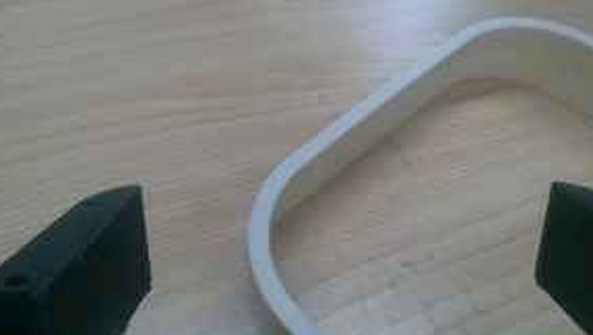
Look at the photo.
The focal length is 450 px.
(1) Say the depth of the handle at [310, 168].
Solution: Roughly 15.4 centimetres
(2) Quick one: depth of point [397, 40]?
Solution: Roughly 23.5 centimetres
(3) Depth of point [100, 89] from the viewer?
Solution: Roughly 20.6 centimetres
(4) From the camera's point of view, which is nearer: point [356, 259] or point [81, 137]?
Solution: Point [356, 259]
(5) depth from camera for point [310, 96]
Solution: Roughly 20.8 centimetres
